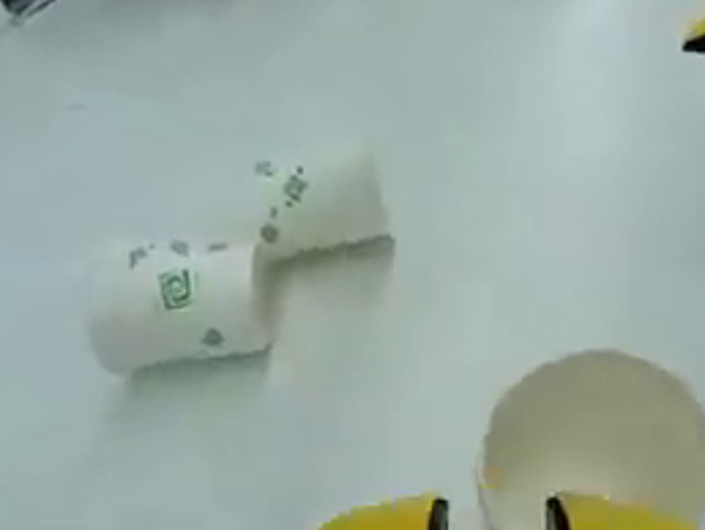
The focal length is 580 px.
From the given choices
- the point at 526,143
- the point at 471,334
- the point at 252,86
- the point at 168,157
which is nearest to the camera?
the point at 471,334

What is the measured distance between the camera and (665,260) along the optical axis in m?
0.30

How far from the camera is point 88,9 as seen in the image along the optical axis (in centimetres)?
66.7

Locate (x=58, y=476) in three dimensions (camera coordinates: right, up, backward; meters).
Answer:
(-0.167, -0.115, -0.274)

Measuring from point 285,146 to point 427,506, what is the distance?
1.103ft

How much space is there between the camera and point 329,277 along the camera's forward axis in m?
0.33

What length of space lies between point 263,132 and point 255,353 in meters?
0.19

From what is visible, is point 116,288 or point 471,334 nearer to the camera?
point 116,288

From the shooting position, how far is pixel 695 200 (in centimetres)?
31.9

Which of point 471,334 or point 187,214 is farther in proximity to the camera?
point 187,214

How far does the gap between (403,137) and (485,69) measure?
10.6 cm

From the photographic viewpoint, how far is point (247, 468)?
26.5 cm

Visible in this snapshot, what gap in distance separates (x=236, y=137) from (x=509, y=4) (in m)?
0.30

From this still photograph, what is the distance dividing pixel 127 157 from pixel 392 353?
0.914 ft

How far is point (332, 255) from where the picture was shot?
0.34 m

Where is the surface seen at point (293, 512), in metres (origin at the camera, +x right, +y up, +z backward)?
(-0.031, -0.112, -0.248)

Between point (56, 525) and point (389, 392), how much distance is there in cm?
19.7

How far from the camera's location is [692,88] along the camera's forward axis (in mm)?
390

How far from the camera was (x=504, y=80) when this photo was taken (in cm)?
42.4

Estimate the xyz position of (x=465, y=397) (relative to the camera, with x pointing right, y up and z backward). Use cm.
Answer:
(5.2, -6.4, -26.9)

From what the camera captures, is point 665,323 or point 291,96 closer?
point 665,323

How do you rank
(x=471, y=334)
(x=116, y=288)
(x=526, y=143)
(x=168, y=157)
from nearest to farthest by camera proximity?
(x=116, y=288), (x=471, y=334), (x=526, y=143), (x=168, y=157)

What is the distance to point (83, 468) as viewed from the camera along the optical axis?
0.28 metres
